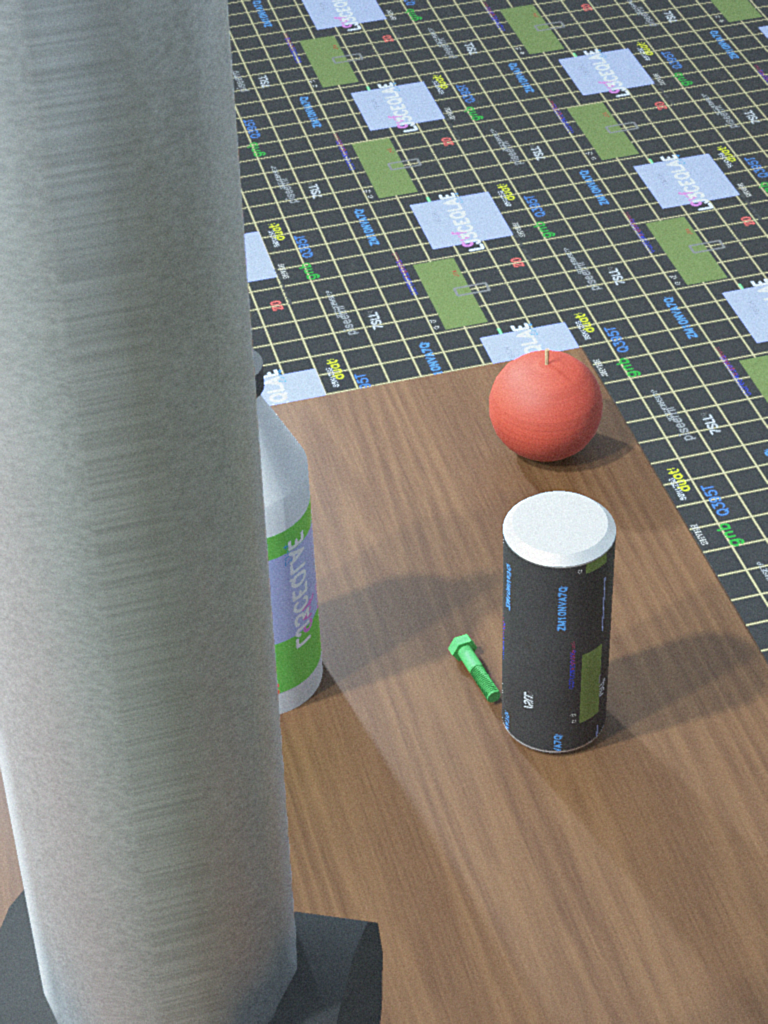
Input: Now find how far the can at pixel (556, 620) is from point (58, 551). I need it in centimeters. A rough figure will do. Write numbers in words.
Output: fifty centimetres
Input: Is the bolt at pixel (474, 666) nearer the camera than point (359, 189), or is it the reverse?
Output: the bolt at pixel (474, 666)
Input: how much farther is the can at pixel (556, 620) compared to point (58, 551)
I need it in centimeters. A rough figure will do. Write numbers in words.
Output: forty-seven centimetres
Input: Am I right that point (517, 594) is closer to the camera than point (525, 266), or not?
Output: yes
